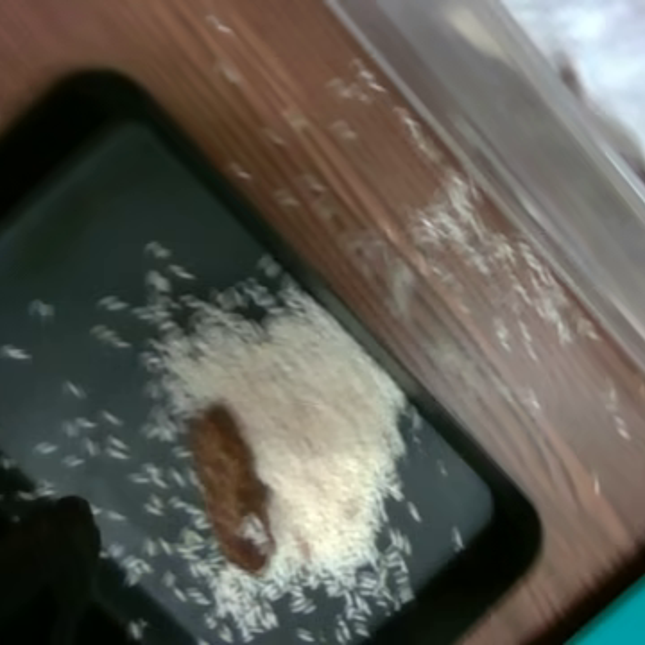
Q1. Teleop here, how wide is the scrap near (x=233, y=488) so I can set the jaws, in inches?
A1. 1.0 inches

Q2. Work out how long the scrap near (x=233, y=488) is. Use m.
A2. 0.079 meters

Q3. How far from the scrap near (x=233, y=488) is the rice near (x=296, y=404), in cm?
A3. 4.7 centimeters

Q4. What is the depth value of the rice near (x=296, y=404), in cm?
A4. 26.4 centimeters

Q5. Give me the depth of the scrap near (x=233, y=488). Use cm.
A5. 26.2 centimeters

